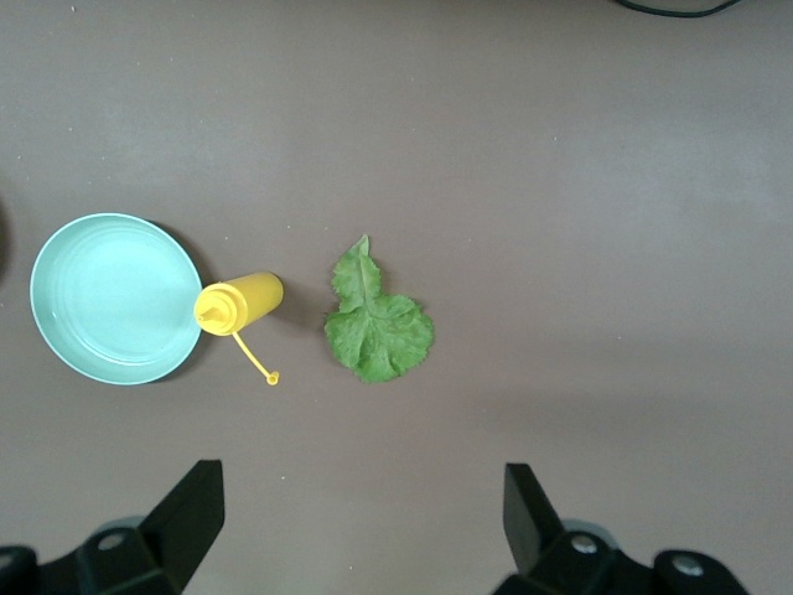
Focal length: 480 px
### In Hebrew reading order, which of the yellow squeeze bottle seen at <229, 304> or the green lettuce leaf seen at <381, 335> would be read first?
The green lettuce leaf

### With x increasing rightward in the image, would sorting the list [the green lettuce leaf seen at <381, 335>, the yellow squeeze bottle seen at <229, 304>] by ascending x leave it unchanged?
No

